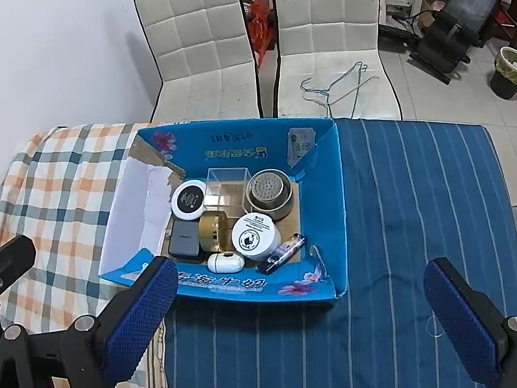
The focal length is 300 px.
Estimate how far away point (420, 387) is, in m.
0.34
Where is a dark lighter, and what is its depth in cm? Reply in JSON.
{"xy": [281, 255], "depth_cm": 42.7}
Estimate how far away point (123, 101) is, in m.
1.10
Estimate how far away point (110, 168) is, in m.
0.56
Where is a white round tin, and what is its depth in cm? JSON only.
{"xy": [255, 235], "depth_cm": 43.3}
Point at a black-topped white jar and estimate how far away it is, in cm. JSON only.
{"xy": [189, 200], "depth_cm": 48.0}
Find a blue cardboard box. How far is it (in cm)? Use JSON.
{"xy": [326, 194], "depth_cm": 41.6}
